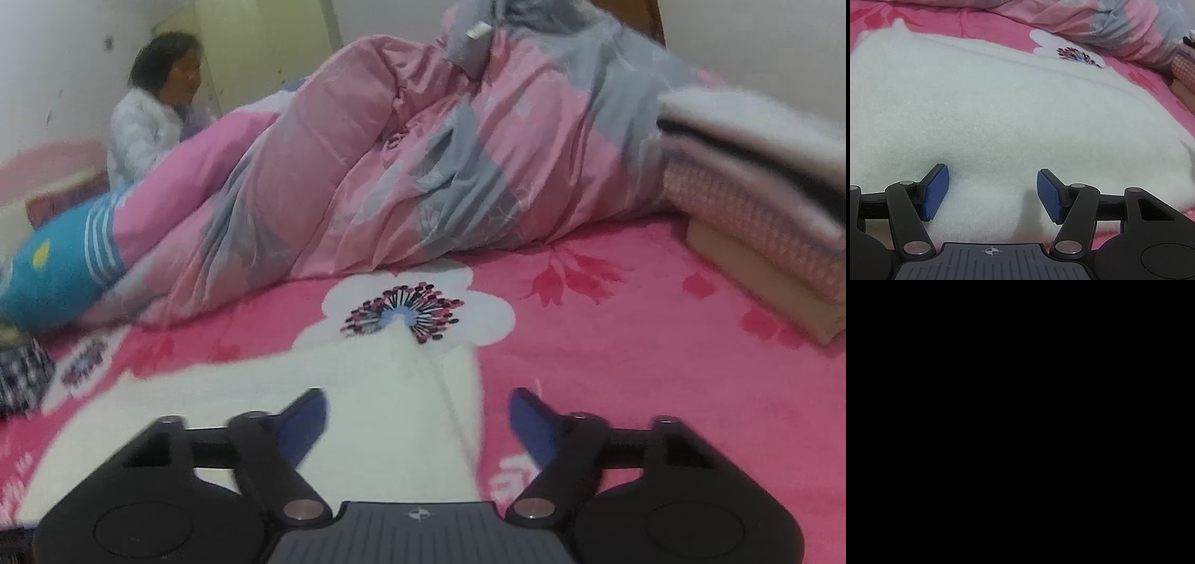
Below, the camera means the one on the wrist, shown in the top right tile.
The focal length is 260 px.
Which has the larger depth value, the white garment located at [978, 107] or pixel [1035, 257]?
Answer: The white garment located at [978, 107] is farther.
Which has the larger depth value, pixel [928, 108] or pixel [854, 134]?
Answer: Pixel [928, 108] is farther.
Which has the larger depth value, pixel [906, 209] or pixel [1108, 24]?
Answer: Pixel [1108, 24] is farther.
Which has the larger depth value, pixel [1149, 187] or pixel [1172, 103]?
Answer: Pixel [1172, 103] is farther.
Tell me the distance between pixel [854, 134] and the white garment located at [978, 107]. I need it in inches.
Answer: That's roughly 3.7 inches.
